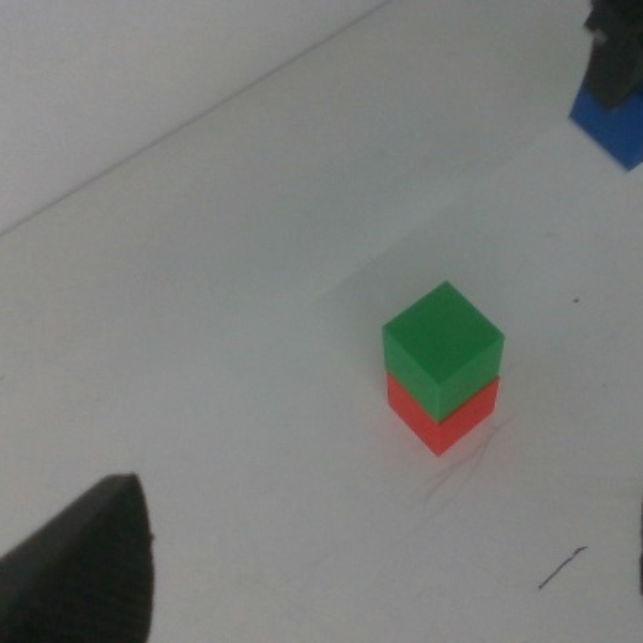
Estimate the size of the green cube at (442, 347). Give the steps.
True size ≈ 6.2 cm
Edge pixels: (403, 384), (480, 314)
Size in pixels = √((480 - 403)² + (384 - 314)²) = 104 px
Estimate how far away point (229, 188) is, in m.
0.675
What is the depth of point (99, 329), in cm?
60.5
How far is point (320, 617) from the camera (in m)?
0.477
